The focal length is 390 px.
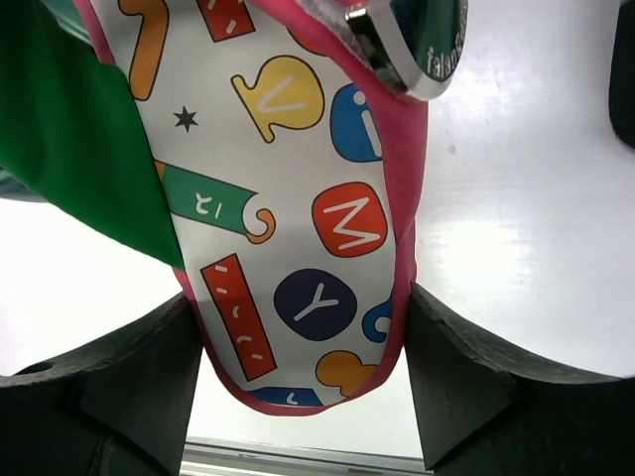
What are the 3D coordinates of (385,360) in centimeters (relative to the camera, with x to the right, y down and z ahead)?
(2.1, 3.9, 12.7)

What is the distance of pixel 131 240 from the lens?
10.3 centimetres

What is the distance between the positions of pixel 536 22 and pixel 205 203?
216mm

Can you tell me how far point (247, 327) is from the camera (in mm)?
122

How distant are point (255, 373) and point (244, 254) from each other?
44 millimetres

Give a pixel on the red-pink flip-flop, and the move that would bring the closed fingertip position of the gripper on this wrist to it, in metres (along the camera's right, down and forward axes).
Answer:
(298,248), offset (-0.001, -0.017, -0.040)

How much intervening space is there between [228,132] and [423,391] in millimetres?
90

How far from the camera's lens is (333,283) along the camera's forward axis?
0.374 feet

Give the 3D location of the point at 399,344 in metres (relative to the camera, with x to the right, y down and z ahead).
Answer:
(0.026, 0.034, 0.127)

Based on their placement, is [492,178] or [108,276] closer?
[492,178]

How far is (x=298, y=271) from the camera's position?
0.369 ft

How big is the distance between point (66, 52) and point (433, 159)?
0.202m

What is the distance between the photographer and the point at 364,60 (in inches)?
3.17

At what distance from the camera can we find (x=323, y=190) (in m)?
0.103

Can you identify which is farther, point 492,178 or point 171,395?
point 492,178

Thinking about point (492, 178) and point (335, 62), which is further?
point (492, 178)

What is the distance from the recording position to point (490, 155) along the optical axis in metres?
0.237

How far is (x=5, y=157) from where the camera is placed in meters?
0.083
